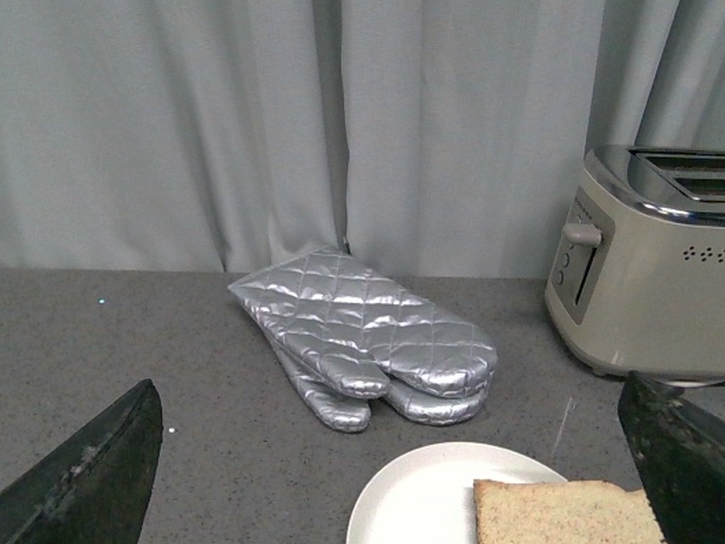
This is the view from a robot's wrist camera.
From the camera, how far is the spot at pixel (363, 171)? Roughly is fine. Estimated at 61 cm.
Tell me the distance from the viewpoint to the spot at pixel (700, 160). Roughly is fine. Close to 57 cm.
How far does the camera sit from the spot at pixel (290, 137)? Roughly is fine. About 59 cm.
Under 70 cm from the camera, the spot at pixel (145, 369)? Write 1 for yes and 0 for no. 1
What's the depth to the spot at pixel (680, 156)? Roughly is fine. Maybe 58 cm.
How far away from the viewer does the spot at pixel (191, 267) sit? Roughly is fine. 68 cm, roughly.
